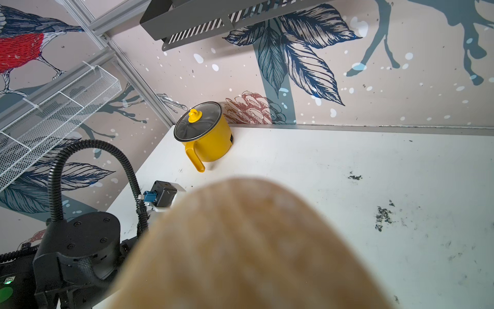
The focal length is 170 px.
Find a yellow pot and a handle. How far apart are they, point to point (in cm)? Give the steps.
Yellow pot: pixel (203, 131), depth ~ 51.2 cm
Handle: pixel (191, 153), depth ~ 50.6 cm
Gap in the image plane ~ 7.0 cm
Depth gap = 51.2 - 50.6 = 0.6 cm
Straight-line distance = sqrt(gap in the image plane**2 + depth gap**2) = sqrt(7.0**2 + 0.6**2) = 7.0 cm
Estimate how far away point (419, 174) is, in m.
0.36
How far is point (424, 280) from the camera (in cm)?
27.5
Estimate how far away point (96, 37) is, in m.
0.61
